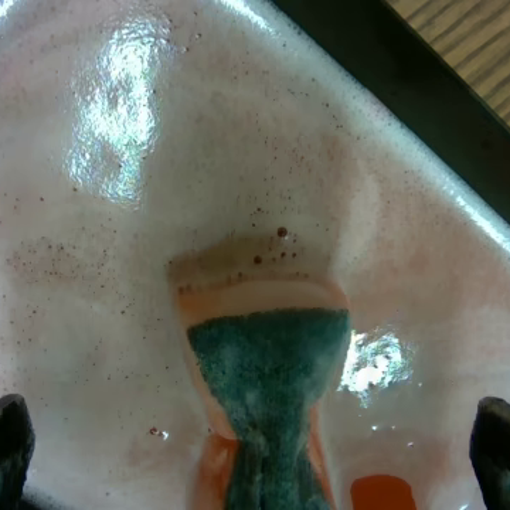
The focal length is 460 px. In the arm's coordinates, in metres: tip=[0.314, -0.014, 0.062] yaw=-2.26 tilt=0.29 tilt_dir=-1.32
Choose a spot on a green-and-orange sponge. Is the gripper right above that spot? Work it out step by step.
Green-and-orange sponge: at (268, 383)
Where the gripper would land: (231, 366)
Gap right in the picture ≈ 0.009 m
Gap up in the picture ≈ -0.003 m
Picture right, in the arm's axes = (cos(yaw), sin(yaw)) = (cos(-2.26), sin(-2.26)) = (-0.636, -0.772)
Picture up, in the arm's axes = (-sin(yaw), cos(yaw)) = (0.772, -0.636)
Move = gap right × picture right + gap up × picture up = 0.009 × (-0.636, -0.772) + (-0.003) × (0.772, -0.636) = (-0.008, -0.005) m
New position = tip + move = (0.314, -0.014) + (-0.008, -0.005) = (0.306, -0.019) m
Distance to move = √((-0.008)² + (-0.005)²) = 0.009 m
Lined up (within 0.02 m)? 0.009 < 0.02, so yes
